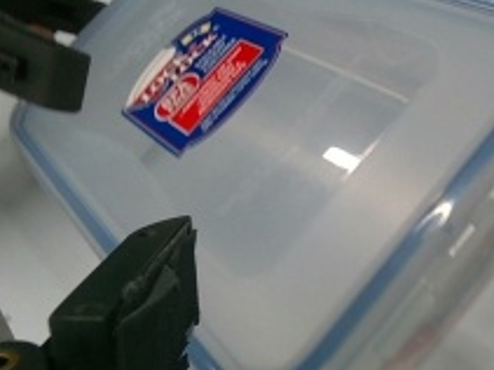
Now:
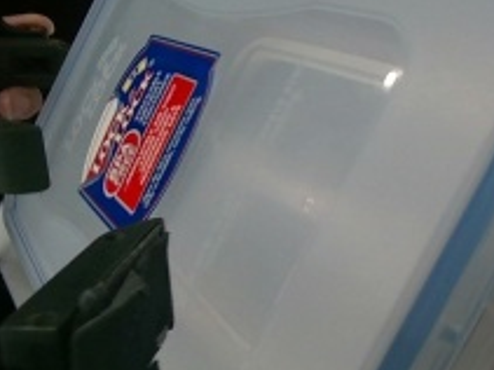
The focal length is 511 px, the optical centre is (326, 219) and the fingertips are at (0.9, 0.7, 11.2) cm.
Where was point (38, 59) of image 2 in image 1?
[63, 6]
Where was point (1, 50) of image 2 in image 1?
out of view
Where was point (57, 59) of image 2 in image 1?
[87, 9]
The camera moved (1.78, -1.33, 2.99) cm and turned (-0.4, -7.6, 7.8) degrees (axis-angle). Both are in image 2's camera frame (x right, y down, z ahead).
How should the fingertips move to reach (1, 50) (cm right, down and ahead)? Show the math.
Same point in image 1: out of view, so can't triangulate
Estimated depth ≈ 20.8 cm
Right of the camera ≈ -13.4 cm
Down from the camera ≈ -7.0 cm
Offset = (right, down, depth) - fingertips = (-13.4, -7.0, 20.8) - (0.9, 0.7, 11.2) = (-14.3, -7.7, 9.6) cm
Would closing now pinch that exact spot? no
